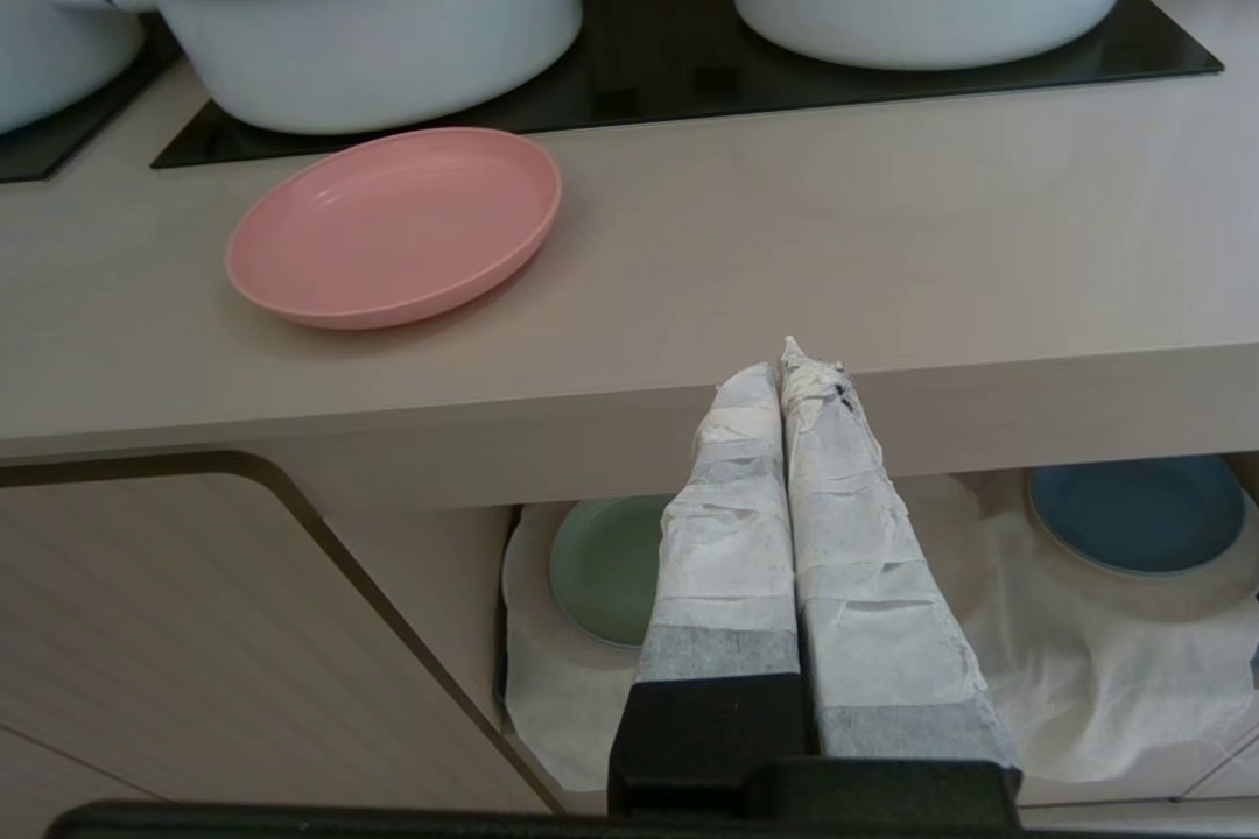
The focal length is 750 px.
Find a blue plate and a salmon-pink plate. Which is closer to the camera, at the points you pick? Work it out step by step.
Blue plate: at (1147, 514), depth ≈ 73.5 cm
Salmon-pink plate: at (385, 237), depth ≈ 45.4 cm
Comparison: 45.4 < 73.5
Answer: salmon-pink plate
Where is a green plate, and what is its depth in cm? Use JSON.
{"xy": [603, 561], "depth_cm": 76.8}
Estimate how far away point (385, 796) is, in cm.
77.9
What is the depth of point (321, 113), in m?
0.528
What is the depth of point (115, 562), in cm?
44.2
